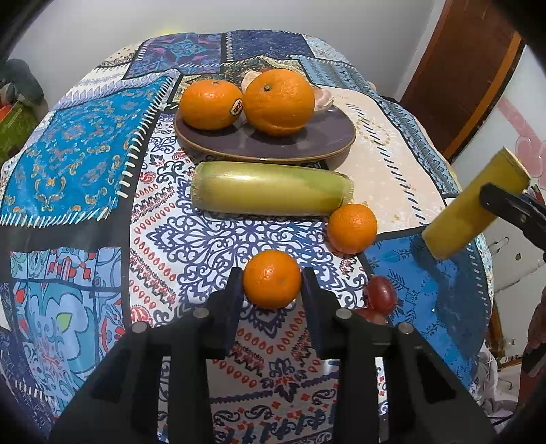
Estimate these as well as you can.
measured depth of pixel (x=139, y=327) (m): 0.06
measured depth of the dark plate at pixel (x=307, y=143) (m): 0.19
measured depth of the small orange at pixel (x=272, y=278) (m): 0.10
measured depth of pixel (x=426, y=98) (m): 1.31
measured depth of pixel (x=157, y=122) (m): 0.19
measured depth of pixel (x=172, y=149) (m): 0.17
